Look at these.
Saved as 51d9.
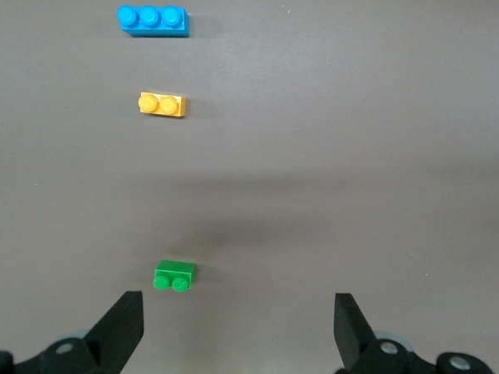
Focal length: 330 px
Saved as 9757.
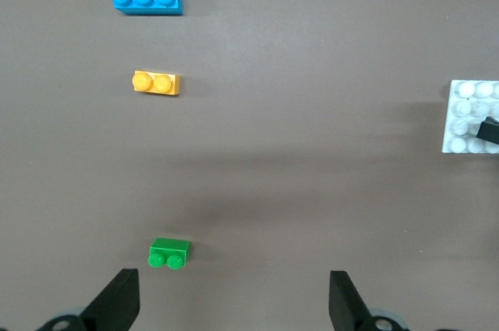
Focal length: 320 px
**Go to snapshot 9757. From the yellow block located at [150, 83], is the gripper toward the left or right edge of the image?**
Right.

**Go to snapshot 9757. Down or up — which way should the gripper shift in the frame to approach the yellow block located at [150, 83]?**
Up.

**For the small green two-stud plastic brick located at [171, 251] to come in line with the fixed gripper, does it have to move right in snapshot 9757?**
Yes.

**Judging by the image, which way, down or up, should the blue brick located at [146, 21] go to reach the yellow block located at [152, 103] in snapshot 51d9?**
Down.

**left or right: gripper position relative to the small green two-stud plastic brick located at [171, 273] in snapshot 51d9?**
Right.

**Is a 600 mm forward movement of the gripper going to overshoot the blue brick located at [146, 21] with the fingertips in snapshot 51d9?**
Yes.

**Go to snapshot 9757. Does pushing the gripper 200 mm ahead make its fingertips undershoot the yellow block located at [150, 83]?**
Yes.

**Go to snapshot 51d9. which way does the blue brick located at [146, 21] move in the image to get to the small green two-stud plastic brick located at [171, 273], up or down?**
Down.

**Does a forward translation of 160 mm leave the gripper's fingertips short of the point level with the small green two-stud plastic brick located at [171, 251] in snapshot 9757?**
Yes.

